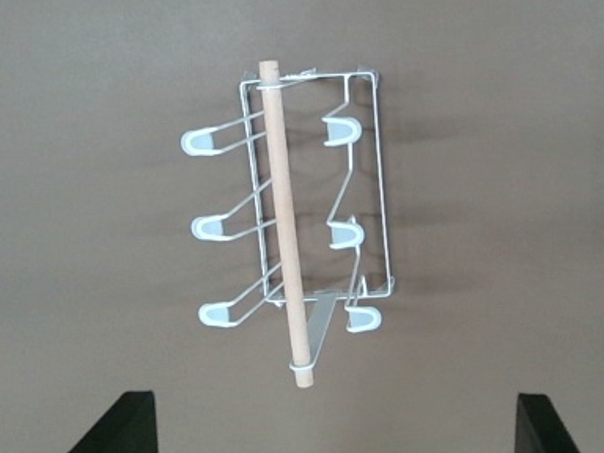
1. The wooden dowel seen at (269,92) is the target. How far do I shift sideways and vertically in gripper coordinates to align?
6.3 cm left / 11.4 cm up.
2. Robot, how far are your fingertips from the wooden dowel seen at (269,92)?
Around 30.2 cm.
